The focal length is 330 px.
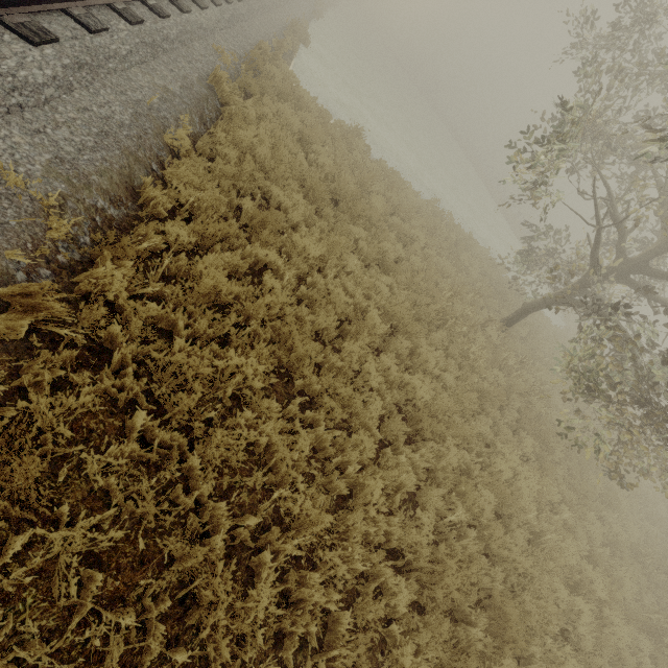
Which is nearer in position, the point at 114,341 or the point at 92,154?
the point at 114,341

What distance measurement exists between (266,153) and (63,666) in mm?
8158

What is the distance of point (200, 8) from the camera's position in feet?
30.0

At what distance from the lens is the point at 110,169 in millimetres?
4391

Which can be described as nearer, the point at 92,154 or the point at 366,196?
the point at 92,154

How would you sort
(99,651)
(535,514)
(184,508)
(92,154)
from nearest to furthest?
(99,651) < (184,508) < (92,154) < (535,514)

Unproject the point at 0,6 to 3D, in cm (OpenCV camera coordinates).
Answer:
(-424, -416, 425)

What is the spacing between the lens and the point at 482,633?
433cm

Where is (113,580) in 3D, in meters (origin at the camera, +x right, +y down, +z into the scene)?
(-1.81, 2.03, 2.75)

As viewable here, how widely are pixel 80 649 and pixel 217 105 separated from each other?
30.0ft

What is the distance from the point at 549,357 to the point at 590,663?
35.9 ft

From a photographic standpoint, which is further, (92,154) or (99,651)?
(92,154)

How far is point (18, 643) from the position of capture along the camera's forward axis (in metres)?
2.29

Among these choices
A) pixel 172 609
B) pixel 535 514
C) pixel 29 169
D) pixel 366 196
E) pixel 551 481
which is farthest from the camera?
pixel 366 196

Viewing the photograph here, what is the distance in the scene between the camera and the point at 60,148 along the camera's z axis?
13.1 feet

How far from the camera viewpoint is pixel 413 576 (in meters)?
4.34

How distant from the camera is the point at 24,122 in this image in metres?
3.87

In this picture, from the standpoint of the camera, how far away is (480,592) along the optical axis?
477 cm

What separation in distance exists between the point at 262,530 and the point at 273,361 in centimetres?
212

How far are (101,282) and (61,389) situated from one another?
119cm
